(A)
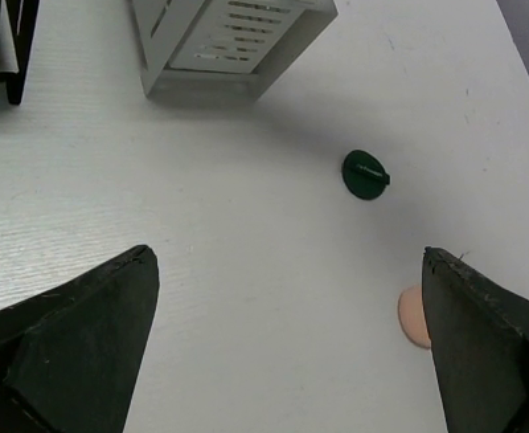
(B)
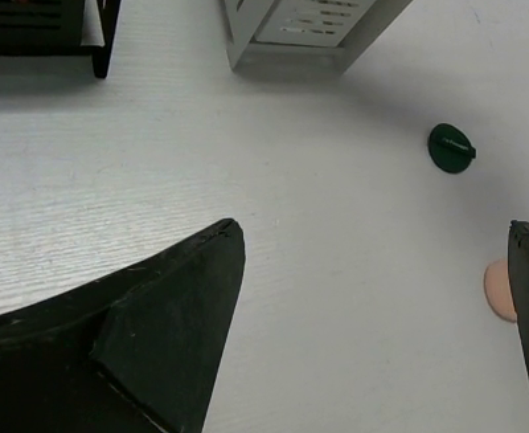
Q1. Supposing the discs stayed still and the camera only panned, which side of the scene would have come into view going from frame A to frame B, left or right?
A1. left

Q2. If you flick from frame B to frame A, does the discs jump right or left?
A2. left

